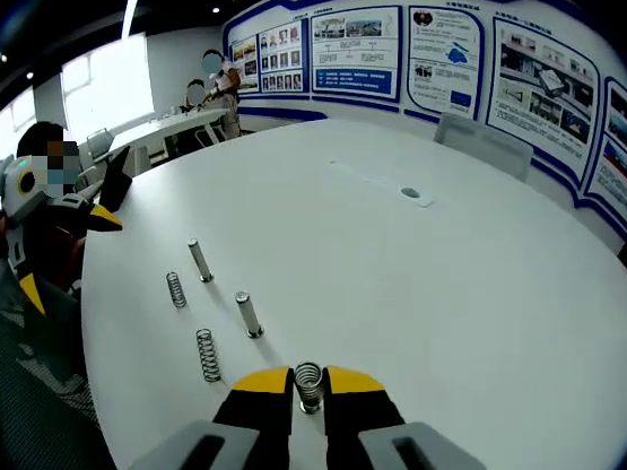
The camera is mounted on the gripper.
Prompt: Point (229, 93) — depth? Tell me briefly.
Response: The depth of point (229, 93) is 2156 millimeters.

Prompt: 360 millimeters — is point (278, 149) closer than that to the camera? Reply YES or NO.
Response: NO

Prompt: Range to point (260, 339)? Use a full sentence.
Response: Seen from the camera, point (260, 339) lies at a depth of 208 millimeters.

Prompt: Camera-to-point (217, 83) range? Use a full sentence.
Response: The distance between the camera and point (217, 83) comes out to 2076 millimeters.

